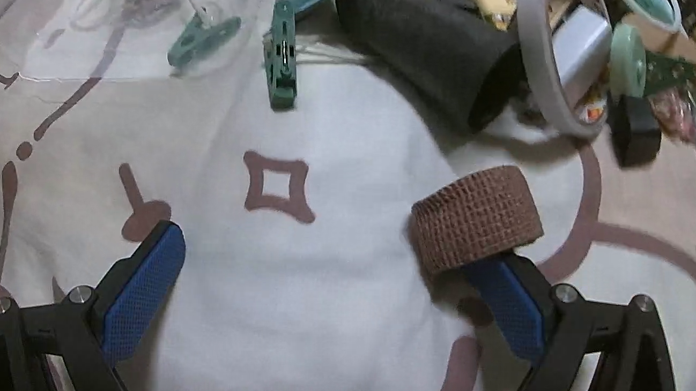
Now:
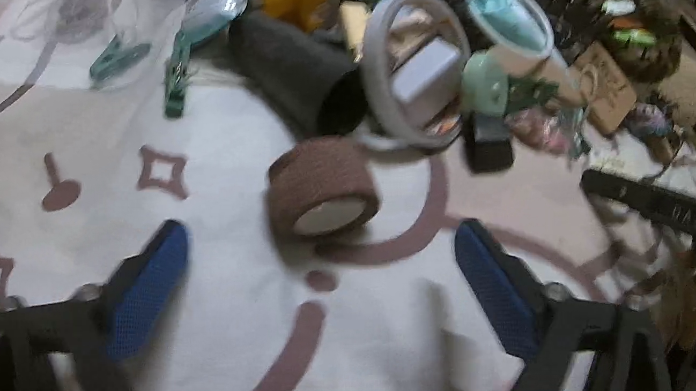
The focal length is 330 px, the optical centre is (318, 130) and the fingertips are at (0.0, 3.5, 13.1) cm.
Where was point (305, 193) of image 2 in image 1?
[487, 239]
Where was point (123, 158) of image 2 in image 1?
[223, 168]
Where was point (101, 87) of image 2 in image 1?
[184, 74]
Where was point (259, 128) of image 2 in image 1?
[394, 119]
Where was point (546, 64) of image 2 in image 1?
[676, 38]
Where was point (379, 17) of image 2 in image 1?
out of view
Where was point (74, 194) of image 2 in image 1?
[163, 219]
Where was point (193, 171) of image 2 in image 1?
[318, 182]
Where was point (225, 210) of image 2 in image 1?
[365, 236]
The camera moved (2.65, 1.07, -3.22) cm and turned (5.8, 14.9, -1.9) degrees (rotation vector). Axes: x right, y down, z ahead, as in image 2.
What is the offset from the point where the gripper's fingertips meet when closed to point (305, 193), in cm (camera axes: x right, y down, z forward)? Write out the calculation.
In image 1: (487, 239)
Lens distortion: too large to triangulate
Depth by eye: about 11.4 cm
Right of the camera = (x - centre x) * depth / focal length = (305 - 318) * 11.4 / 330 = -0.4 cm
Down from the camera = (y - centre y) * depth / focal length = (193 - 130) * 11.4 / 330 = 2.2 cm
Offset = (right, down, depth) - fingertips = (-0.4, 2.2, 11.4) - (0.0, 3.5, 13.1) = (-0.4, -1.3, -1.7) cm
If I closed now, would that point be between the fingertips? maybe
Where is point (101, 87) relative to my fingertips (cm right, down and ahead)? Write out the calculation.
In image 1: (184, 74)
Lens distortion: too large to triangulate
Depth by eye: about 17.8 cm
Right of the camera: about -14.0 cm
Down from the camera: about -2.8 cm
Offset = (right, down, depth) - fingertips = (-14.0, -2.8, 17.8) - (0.0, 3.5, 13.1) = (-14.0, -6.3, 4.7) cm
If I closed now, would that point be between the fingertips? no
